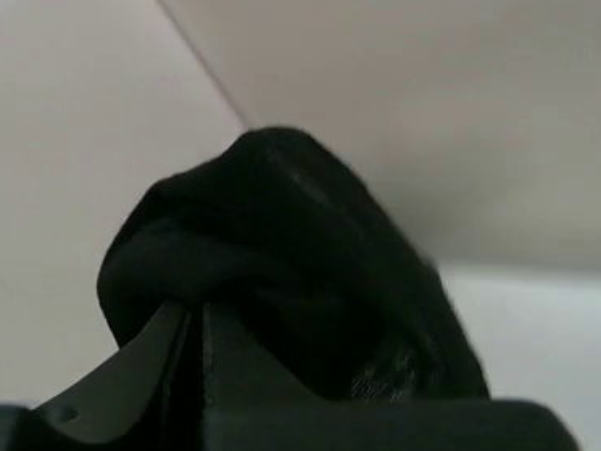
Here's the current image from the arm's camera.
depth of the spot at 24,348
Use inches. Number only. 29.0
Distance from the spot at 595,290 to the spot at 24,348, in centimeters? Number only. 64.0
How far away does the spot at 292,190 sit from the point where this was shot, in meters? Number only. 0.139
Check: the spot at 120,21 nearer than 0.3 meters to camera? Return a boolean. False
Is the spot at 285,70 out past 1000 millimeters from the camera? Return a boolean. False
